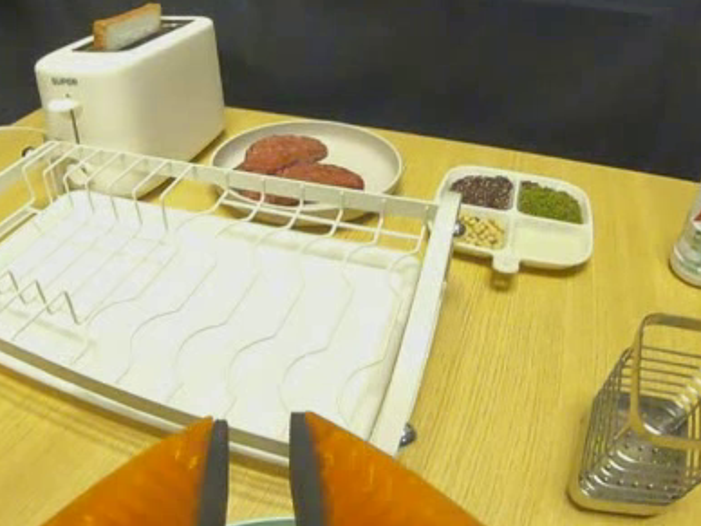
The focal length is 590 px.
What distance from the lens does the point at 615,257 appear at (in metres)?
0.525

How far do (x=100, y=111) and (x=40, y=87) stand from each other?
0.073m

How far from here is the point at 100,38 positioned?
1.696 feet

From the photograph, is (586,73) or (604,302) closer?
(604,302)

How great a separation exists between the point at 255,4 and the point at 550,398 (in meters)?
0.684

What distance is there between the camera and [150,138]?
54.8 cm

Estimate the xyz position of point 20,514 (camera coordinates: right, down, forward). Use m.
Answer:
(-0.178, 0.173, 0.272)

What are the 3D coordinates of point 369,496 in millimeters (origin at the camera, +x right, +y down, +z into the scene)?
(5, 54, 112)

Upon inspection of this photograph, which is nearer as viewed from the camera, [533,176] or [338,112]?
[533,176]

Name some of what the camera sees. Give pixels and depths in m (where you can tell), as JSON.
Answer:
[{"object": "divided snack tray", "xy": [519, 216], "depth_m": 0.551}, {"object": "white wire dish rack", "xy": [159, 284]}, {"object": "steel wire basket", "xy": [667, 414]}, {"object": "white toaster", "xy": [134, 85], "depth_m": 0.495}]

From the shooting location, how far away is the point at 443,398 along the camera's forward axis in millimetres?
381

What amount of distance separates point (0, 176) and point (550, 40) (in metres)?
0.674

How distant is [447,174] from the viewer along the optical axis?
62.7 centimetres

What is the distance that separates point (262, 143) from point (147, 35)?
7.59 inches

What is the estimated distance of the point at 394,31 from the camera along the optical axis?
735mm

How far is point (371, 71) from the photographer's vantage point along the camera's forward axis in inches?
30.60

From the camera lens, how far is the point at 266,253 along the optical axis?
1.595ft

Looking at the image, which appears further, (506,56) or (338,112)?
(338,112)
